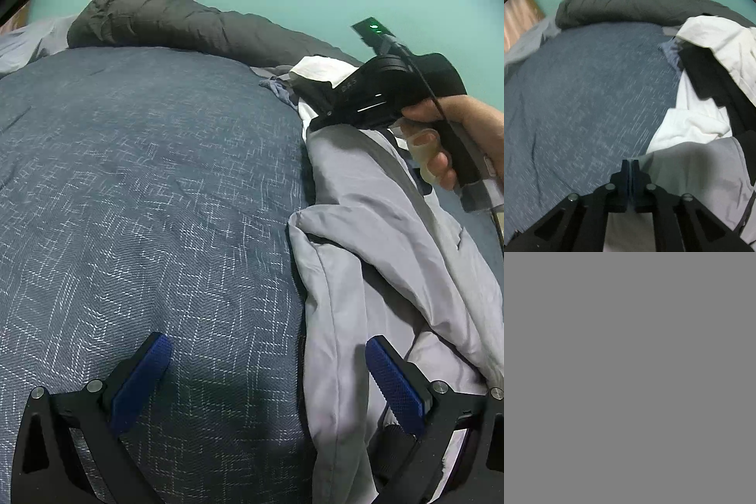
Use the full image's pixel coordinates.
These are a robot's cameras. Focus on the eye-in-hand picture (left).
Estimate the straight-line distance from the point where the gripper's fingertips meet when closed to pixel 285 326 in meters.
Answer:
0.011

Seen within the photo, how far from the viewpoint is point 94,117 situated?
18.7 centimetres

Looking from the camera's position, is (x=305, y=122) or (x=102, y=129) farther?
(x=305, y=122)

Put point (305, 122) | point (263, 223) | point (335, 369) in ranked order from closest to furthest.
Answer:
1. point (335, 369)
2. point (263, 223)
3. point (305, 122)

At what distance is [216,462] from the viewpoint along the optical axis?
0.245ft

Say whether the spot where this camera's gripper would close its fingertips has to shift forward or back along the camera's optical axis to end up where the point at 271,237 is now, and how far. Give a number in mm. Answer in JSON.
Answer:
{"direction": "forward", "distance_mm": 34}

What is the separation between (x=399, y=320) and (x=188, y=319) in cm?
14.2

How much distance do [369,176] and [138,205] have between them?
171 millimetres

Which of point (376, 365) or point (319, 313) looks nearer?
point (376, 365)

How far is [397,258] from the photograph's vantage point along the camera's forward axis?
0.139m

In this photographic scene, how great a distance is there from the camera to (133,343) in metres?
0.093

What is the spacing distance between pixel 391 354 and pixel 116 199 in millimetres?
175

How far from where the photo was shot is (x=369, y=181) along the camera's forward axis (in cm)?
16.5

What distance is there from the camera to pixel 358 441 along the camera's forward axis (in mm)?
81

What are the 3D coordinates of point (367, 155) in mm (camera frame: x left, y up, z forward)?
(-98, 85, 179)

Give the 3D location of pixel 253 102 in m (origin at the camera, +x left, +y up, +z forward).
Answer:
(0.000, 0.245, 0.338)

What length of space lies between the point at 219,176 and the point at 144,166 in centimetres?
6.1

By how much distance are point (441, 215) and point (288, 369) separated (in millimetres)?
445

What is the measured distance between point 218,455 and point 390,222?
175 millimetres

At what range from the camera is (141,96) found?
247 mm

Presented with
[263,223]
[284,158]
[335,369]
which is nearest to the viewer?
[335,369]

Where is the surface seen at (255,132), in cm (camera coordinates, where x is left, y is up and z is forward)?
(-0.3, 14.4, 26.2)

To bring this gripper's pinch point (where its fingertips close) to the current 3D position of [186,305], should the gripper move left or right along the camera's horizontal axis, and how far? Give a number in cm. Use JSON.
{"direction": "left", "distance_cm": 4.1}

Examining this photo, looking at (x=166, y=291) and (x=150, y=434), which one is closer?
(x=150, y=434)

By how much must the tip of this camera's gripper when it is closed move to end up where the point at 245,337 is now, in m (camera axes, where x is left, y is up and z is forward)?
(0.011, -0.001, -0.013)

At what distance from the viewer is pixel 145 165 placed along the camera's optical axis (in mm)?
164

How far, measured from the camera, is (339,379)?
0.325 feet
